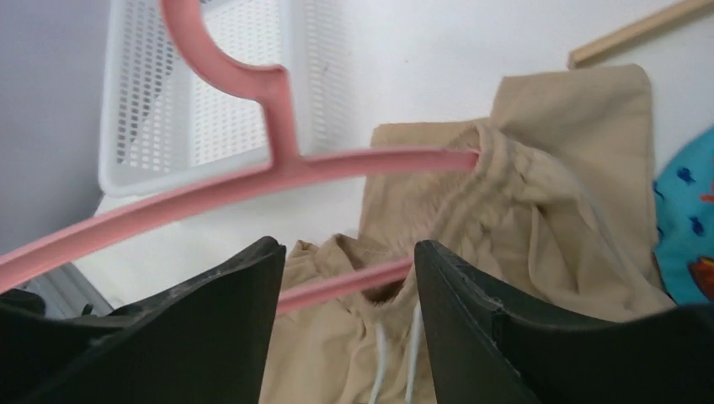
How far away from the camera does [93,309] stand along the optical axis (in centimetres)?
52.5

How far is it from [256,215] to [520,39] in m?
0.36

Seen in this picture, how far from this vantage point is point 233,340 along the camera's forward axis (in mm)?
90

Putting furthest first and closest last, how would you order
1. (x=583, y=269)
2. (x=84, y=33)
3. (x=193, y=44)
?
(x=84, y=33), (x=583, y=269), (x=193, y=44)

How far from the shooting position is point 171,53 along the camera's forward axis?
537mm

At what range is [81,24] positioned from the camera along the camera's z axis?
1.612 ft

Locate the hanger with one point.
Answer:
(278,101)

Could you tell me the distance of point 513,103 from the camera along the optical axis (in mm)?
346

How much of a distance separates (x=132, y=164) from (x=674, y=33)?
1.919 feet

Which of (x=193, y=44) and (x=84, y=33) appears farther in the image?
(x=84, y=33)

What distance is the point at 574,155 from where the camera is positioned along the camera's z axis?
32.6 centimetres

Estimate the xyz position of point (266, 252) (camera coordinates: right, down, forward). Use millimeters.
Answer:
(-30, 18, 124)

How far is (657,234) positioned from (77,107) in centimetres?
71.5

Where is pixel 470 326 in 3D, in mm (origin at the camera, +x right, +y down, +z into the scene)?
(26, 28, 81)

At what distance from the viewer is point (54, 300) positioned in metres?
0.56

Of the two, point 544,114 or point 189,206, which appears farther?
point 544,114

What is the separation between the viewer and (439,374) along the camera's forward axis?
0.11m

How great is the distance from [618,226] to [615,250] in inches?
3.17
